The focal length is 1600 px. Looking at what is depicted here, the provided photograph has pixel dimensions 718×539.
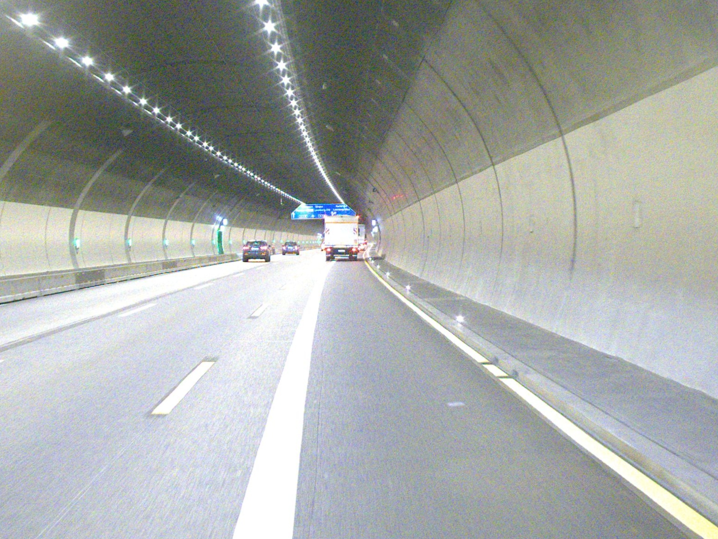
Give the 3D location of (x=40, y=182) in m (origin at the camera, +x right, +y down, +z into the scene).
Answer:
(-13.08, -3.57, 65.86)

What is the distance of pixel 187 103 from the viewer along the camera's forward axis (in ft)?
245

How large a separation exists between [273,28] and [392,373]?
1215 inches

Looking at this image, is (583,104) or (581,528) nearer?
(581,528)

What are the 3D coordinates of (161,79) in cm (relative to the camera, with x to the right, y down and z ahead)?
(-782, -747, 6347)

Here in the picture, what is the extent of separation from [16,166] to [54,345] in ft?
127

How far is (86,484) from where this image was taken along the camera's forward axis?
1000cm

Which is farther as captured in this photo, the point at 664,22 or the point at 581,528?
the point at 664,22

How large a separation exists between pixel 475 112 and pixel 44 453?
2459cm

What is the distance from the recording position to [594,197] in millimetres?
23621

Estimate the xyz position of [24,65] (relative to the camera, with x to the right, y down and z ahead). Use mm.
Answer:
(-10098, -6114, 48220)

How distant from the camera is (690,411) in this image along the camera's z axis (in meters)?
13.4

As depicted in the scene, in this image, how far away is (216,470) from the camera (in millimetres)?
10628

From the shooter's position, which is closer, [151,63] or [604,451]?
[604,451]

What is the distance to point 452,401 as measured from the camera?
15227mm

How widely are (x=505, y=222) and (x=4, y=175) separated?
28.2m

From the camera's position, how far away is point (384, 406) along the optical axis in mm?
14774

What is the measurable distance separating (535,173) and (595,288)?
7126mm

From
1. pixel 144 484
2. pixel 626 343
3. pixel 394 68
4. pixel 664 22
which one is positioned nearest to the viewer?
pixel 144 484

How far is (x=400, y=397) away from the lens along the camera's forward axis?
15.6 meters

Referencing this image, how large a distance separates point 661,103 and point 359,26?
22.2 m

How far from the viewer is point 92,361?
65.8 feet

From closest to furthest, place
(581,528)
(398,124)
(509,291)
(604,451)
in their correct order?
1. (581,528)
2. (604,451)
3. (509,291)
4. (398,124)
